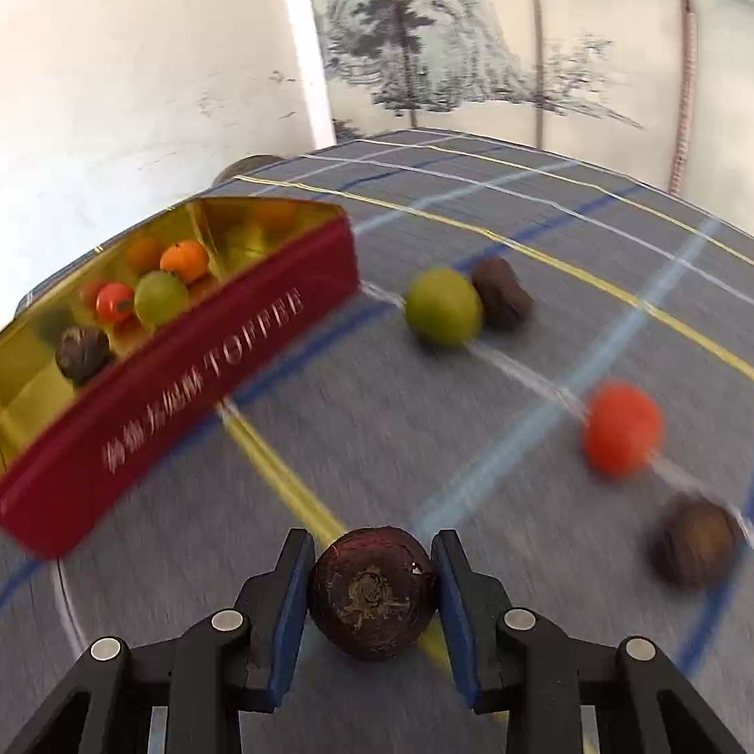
How wide must the gripper open to fit around the green fruit at pixel x=443, y=310? roughly 0.035 metres
Can you tell how far the dark brown fruit at pixel x=372, y=596 is from the camera? It's roughly 0.099 metres from the lens.
Camera distance of the green fruit at pixel x=443, y=310? The green fruit at pixel x=443, y=310 sits about 0.172 metres away.
Find the distance between the red tomato at pixel x=623, y=426 and the camera. The red tomato at pixel x=623, y=426 sits about 0.125 metres away.
